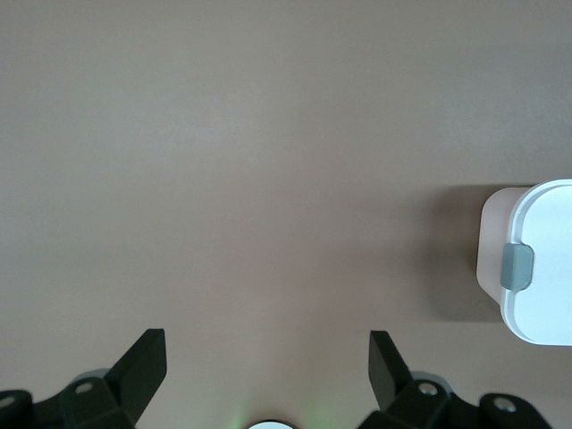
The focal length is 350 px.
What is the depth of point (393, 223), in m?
0.63
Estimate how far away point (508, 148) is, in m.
0.60
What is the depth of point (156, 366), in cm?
14.4
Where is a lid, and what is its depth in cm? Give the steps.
Pixel: (537, 255)
Edges: (536, 186), (536, 342)
Apparent size = 342 − 186 = 156 px
True size ≈ 22.3 cm
Depth = focal length × true size ÷ apparent size = 350 × 22.3 ÷ 156 = 50.0 cm
